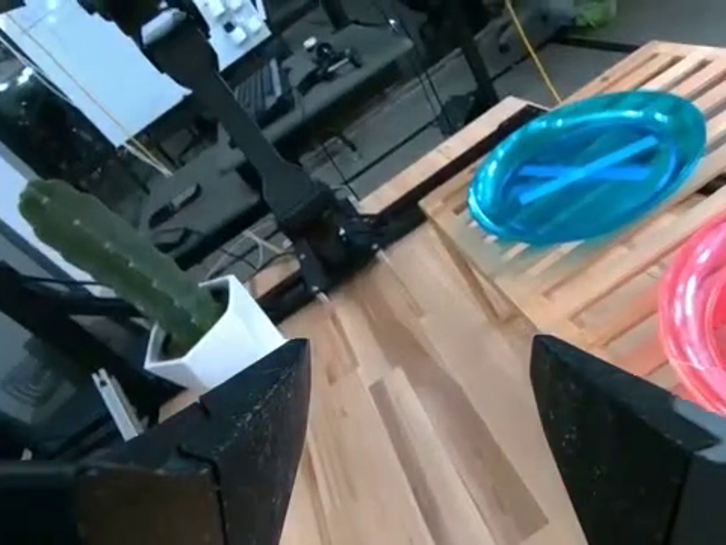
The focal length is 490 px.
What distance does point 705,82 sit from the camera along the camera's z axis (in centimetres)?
34.9

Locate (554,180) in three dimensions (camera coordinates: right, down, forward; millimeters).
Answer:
(141, -68, 356)

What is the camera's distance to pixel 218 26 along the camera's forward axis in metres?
2.942

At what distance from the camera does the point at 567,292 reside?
0.933 feet

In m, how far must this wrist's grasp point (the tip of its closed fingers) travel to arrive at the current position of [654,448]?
0.052

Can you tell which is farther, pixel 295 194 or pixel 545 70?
pixel 545 70

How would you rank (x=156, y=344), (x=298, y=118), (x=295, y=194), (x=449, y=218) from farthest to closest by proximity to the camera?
(x=298, y=118) > (x=295, y=194) > (x=156, y=344) > (x=449, y=218)

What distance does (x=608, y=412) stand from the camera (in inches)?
2.91

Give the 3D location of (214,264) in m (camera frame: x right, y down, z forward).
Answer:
(-0.320, -0.018, 1.063)

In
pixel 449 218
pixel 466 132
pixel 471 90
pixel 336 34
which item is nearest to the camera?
pixel 449 218

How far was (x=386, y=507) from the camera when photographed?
0.441 meters

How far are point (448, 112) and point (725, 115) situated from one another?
2801 millimetres

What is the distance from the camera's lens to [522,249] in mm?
331

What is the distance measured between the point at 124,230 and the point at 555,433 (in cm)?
53.3

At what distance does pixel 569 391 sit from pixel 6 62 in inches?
149.24

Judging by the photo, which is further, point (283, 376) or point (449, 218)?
point (449, 218)

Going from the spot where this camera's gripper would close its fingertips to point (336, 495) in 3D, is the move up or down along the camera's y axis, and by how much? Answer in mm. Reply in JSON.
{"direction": "down", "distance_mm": 200}

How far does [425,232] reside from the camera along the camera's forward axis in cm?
72.4

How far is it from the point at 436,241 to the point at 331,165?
9.319 feet

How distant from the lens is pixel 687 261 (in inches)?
9.14

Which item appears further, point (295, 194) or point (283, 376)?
point (295, 194)

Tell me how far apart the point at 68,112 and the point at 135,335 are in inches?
116.34

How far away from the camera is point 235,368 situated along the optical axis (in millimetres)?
575

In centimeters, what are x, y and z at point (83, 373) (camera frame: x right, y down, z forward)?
(-40.1, 14.5, 71.1)

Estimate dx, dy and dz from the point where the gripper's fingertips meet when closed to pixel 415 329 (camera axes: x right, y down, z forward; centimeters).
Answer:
(5.0, 5.0, 48.2)

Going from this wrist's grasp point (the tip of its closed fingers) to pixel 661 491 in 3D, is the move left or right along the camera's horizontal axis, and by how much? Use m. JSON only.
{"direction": "right", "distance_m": 0.026}

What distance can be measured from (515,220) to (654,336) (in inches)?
5.23
